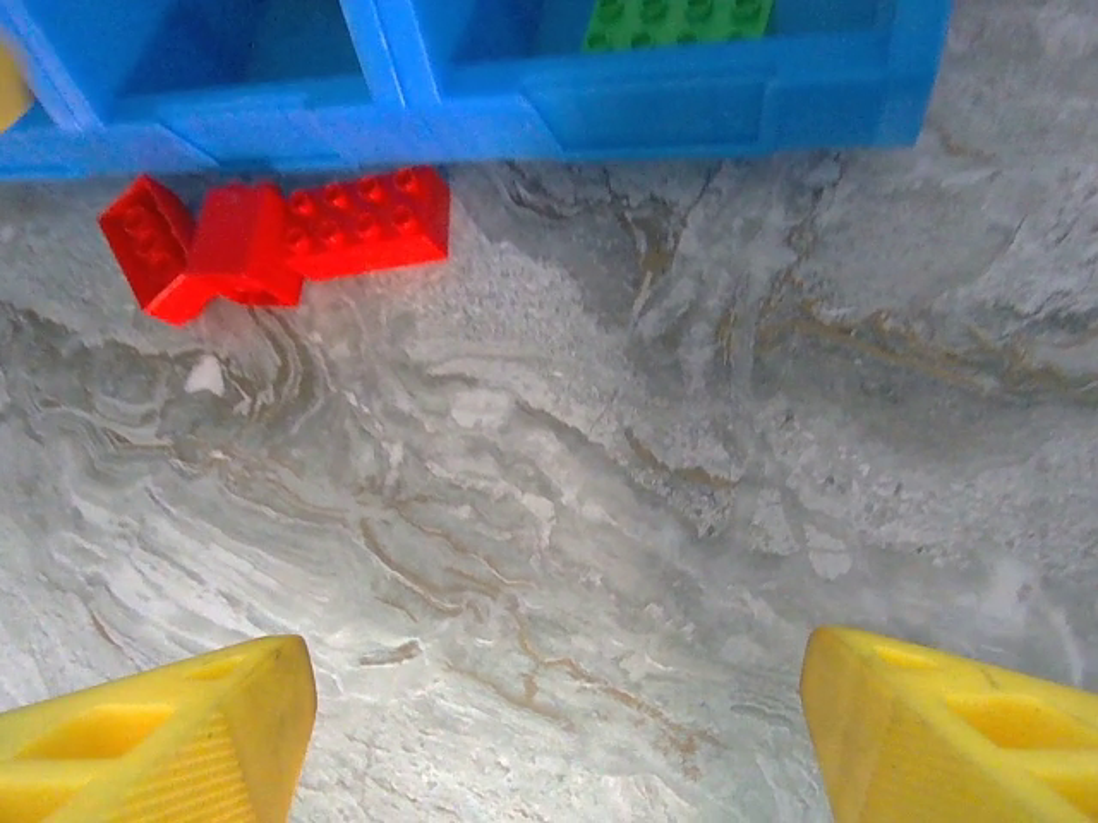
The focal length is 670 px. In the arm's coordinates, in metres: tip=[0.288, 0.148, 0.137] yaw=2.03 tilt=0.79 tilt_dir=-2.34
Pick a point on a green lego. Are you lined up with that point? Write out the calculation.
Green lego: pixel (623, 24)
Spot straight below the gripper: (686, 634)
Offset right in the image ≈ -0.002 m
Offset up in the image ≈ 0.205 m
Image right, in the arm's axes = (cos(yaw), sin(yaw)) = (cos(2.03), sin(2.03)) = (-0.443, 0.896)
Image up, in the arm's axes = (-sin(yaw), cos(yaw)) = (-0.896, -0.443)
Move = offset right × image right + offset up × image up = -0.002 × (-0.443, 0.896) + 0.205 × (-0.896, -0.443) = (-0.183, -0.093) m
Goal = tip + move = (0.288, 0.148) + (-0.183, -0.093) = (0.105, 0.055) m
Length of the move = √((-0.183)² + (-0.093)²) = 0.205 m
Lined up (within 0.02 m)? 0.205 ≥ 0.02, so no
